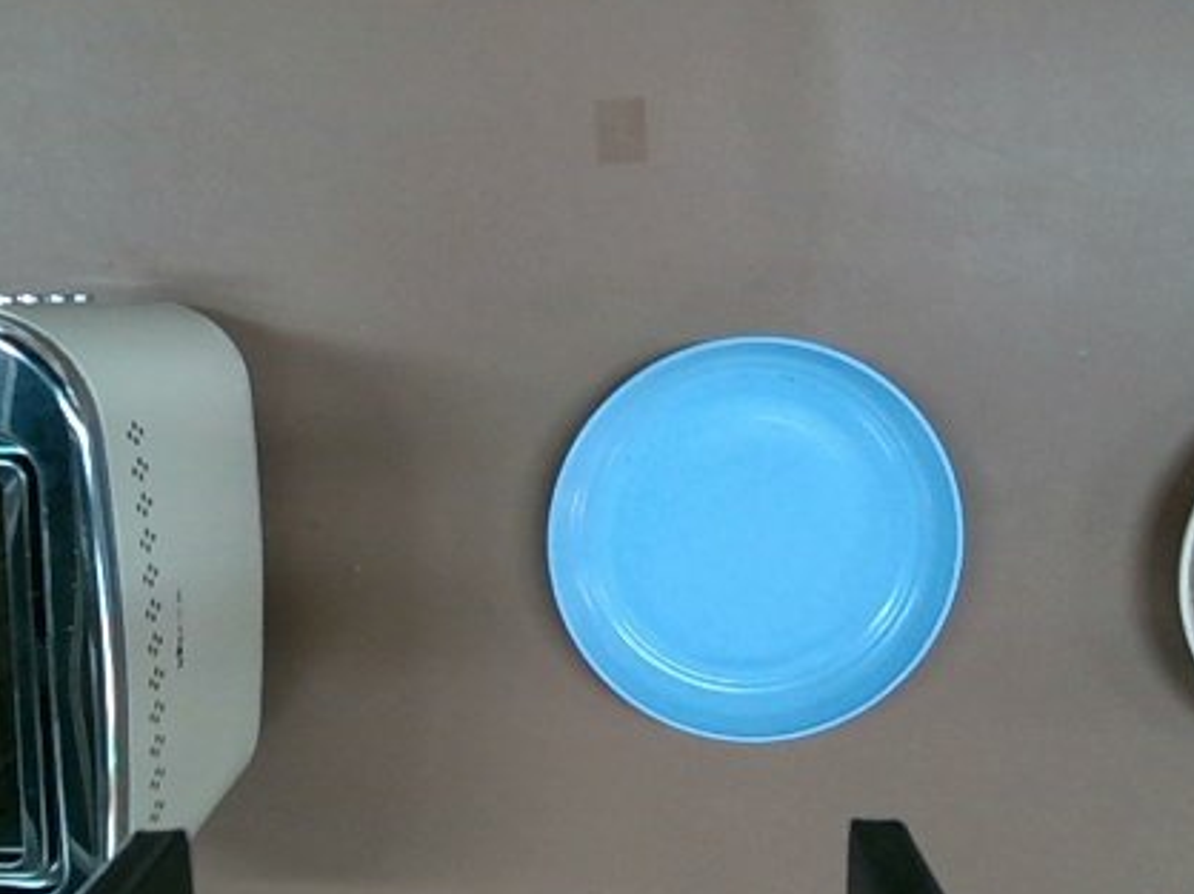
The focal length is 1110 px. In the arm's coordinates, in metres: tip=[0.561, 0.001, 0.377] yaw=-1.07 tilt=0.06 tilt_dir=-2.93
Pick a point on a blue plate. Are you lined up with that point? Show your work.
Blue plate: at (755, 506)
Going straight down, the gripper lands at: (588, 453)
Offset right in the picture ≈ 0.080 m
Offset up in the picture ≈ -0.030 m
Picture right, in the arm's axes = (cos(yaw), sin(yaw)) = (cos(-1.07), sin(-1.07)) = (0.480, -0.877)
Picture up, in the arm's axes = (-sin(yaw), cos(yaw)) = (0.877, 0.480)
Move = offset right × picture right + offset up × picture up = 0.080 × (0.480, -0.877) + (-0.030) × (0.877, 0.480) = (0.012, -0.085) m
Goal = tip + move = (0.561, 0.001) + (0.012, -0.085) = (0.573, -0.084) m
Distance to move = √(0.012² + (-0.085)²) = 0.086 m
Lined up (within 0.02 m)? 0.086 ≥ 0.02, so no
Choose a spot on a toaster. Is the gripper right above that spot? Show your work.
Toaster: at (32, 461)
Going straight down, the gripper lands at: (588, 453)
Offset right in the picture ≈ -0.178 m
Offset up in the picture ≈ 0.028 m
Picture right, in the arm's axes = (cos(yaw), sin(yaw)) = (cos(-1.07), sin(-1.07)) = (0.480, -0.877)
Picture up, in the arm's axes = (-sin(yaw), cos(yaw)) = (0.877, 0.480)
Move = offset right × picture right + offset up × picture up = -0.178 × (0.480, -0.877) + 0.028 × (0.877, 0.480) = (-0.061, 0.170) m
Goal = tip + move = (0.561, 0.001) + (-0.061, 0.170) = (0.500, 0.171) m
Distance to move = √((-0.061)² + 0.170²) = 0.181 m
Lined up (within 0.02 m)? 0.181 ≥ 0.02, so no
